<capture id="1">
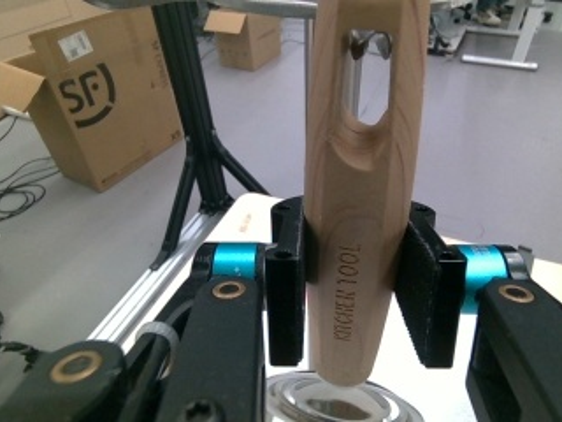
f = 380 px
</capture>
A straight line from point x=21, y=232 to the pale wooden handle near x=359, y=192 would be 1.79 meters long.
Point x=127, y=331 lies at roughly 1.19 meters from the camera.
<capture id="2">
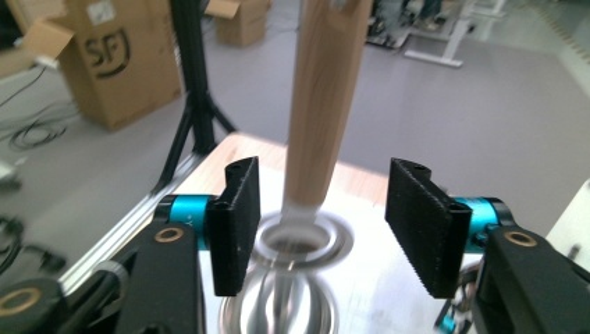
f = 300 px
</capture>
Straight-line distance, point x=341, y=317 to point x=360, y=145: 1.38 meters.
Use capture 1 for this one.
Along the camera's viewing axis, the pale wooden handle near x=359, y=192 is 0.09 meters out.
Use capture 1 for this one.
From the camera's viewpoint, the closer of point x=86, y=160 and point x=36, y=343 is point x=36, y=343.
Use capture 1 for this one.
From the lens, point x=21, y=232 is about 1.56 meters away.
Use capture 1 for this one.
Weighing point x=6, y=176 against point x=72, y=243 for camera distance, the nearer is point x=72, y=243.
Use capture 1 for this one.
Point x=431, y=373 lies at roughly 0.40 meters from the camera.
